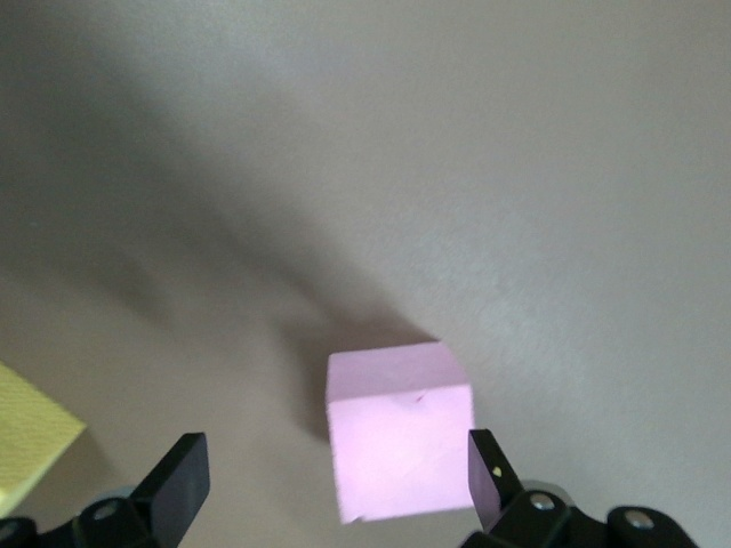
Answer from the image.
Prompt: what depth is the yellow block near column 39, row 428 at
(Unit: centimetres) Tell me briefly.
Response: The depth is 21.4 centimetres.

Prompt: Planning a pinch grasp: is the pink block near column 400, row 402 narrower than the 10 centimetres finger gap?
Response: yes

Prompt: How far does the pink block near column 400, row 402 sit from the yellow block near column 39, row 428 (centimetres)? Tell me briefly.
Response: Around 17.7 centimetres, point to point.

